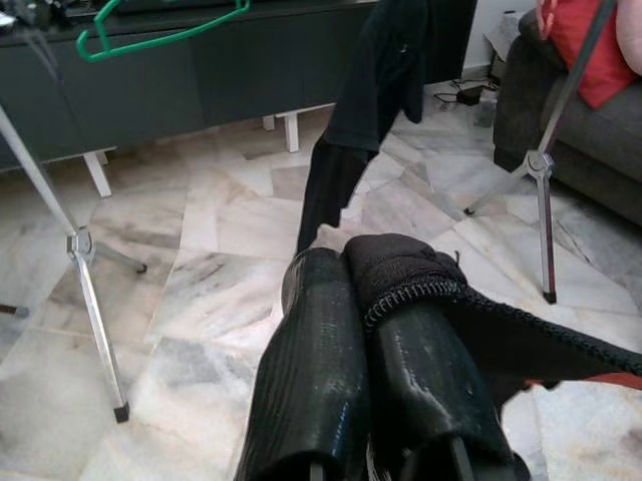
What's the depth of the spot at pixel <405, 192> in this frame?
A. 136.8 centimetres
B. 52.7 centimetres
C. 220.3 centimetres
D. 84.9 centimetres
A. 136.8 centimetres

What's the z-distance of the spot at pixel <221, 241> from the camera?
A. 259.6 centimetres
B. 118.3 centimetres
B. 118.3 centimetres

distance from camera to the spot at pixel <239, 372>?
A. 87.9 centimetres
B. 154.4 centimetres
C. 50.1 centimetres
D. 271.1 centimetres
A. 87.9 centimetres

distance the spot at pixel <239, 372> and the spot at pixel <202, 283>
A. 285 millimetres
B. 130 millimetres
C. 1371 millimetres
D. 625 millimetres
A. 285 millimetres

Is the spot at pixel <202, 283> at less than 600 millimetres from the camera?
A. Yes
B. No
B. No

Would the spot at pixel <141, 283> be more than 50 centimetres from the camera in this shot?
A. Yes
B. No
A. Yes

